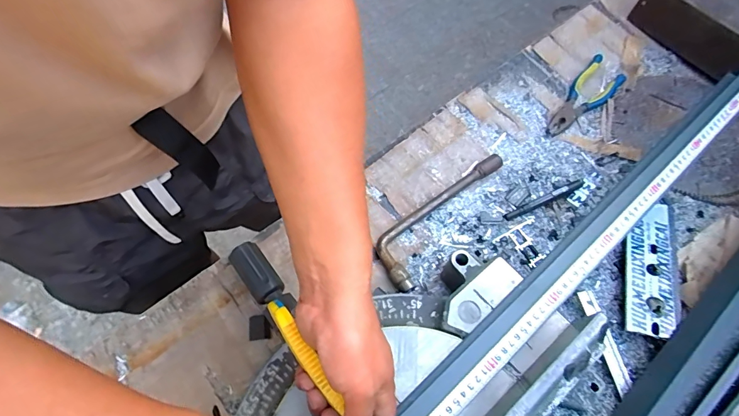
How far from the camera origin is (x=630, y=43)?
0.732 m

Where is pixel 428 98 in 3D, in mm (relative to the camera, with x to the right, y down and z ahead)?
(237, -434, 1573)

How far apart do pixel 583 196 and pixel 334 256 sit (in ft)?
1.492

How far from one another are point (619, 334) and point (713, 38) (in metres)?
0.535

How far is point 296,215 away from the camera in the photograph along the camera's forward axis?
31.4 cm

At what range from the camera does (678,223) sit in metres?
0.600

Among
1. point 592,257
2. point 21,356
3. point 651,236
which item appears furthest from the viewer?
point 651,236

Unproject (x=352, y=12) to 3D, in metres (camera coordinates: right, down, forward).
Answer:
(-0.013, -0.146, 0.295)

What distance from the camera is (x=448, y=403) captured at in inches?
14.72

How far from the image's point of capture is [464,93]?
0.662 m

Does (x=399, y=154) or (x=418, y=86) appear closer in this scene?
(x=399, y=154)

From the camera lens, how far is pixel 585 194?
0.596m

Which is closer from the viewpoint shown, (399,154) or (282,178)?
(282,178)

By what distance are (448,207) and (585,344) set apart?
10.62 inches

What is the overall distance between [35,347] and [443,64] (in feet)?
5.368

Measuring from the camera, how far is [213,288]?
1.728ft

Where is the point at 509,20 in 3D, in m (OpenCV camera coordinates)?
(0.614, -0.824, 1.736)

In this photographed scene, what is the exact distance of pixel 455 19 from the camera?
1.721 meters

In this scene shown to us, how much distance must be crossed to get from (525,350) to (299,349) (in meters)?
0.244

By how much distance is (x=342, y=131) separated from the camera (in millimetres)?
302

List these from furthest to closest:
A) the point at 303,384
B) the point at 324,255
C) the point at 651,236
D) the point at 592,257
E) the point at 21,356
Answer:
the point at 651,236 > the point at 592,257 > the point at 303,384 > the point at 324,255 > the point at 21,356

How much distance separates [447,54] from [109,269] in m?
1.511

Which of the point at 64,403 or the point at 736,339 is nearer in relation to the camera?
the point at 64,403
